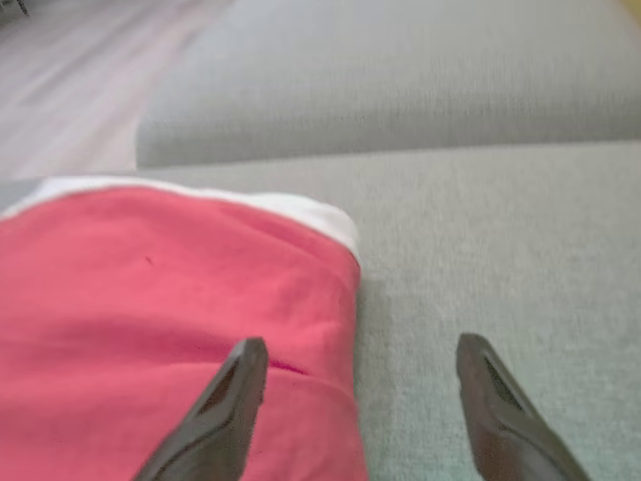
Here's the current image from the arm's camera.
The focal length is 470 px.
point (79,24) vs point (63,471) depth delta:
225.8 centimeters.
point (547,348) z distance from camera:
16.5 centimeters.
greater camera distance (point (59,85), point (269,459)):
Point (59,85).
depth diff point (119,137) - point (429,142):
90.6 centimeters.
